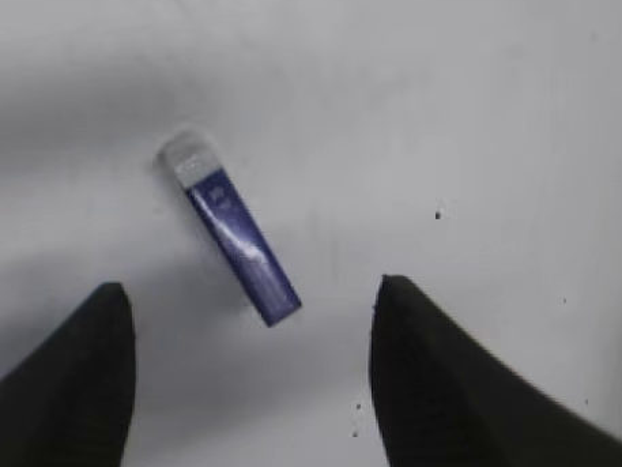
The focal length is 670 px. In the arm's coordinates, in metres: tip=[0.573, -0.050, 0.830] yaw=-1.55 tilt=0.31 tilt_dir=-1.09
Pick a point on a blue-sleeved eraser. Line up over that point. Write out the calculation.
Blue-sleeved eraser: at (230, 230)
Where the gripper would land: (193, 229)
Error right in the image ≈ 0.007 m
Error up in the image ≈ 0.004 m
Image right, in the arm's axes = (cos(yaw), sin(yaw)) = (cos(-1.55), sin(-1.55)) = (0.021, -1.000)
Image up, in the arm's axes = (-sin(yaw), cos(yaw)) = (1.000, 0.021)
Move = error right × image right + error up × image up = 0.007 × (0.021, -1.000) + 0.004 × (1.000, 0.021) = (0.004, -0.007) m
Target = tip + move = (0.573, -0.050) + (0.004, -0.007) = (0.577, -0.057) m
Length of the move = √(0.004² + (-0.007)²) = 0.008 m
Lined up already (within 0.02 m)? 0.008 < 0.02, so yes
